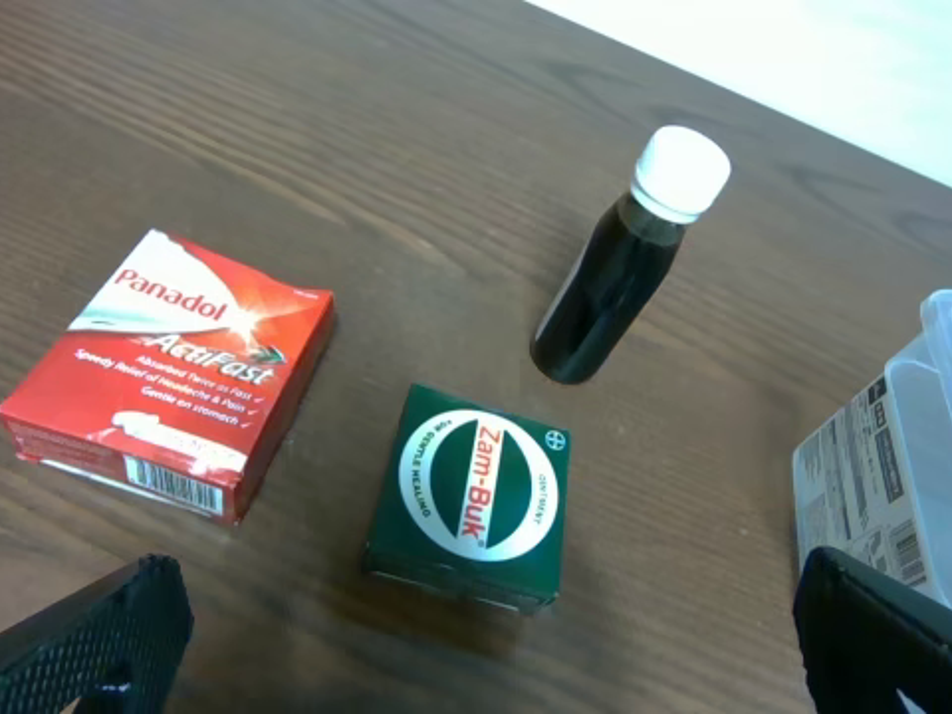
Operator: Sharing only one half of the picture, right or left, which half would mostly show the container at <951, 473>?
Robot: right
Operator: After a quarter turn to the right, which edge would the container at <951, 473> be closer to, the bottom or top?
Robot: bottom
Operator: Which side of the image, left or right, is farther from the red Panadol ActiFast box at <151, 407>?
Robot: right
